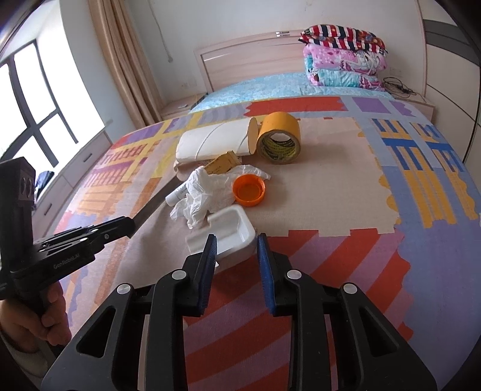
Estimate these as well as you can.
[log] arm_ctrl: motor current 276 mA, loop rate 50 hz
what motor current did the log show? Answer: the log showed a motor current of 276 mA.
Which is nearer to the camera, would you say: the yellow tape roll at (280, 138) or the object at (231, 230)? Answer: The object at (231, 230) is closer to the camera.
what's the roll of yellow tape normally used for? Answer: sticking or sealing things
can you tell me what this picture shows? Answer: a black gripper reaches toward a small pile of household items on a colorful patterned surface, with a bed and folded bedding in the background.
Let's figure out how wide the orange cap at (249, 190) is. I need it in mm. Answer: Best guess: 31 mm.
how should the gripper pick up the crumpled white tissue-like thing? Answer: pinch it gently and lift slowly so it doesn't tear or drag other items along.
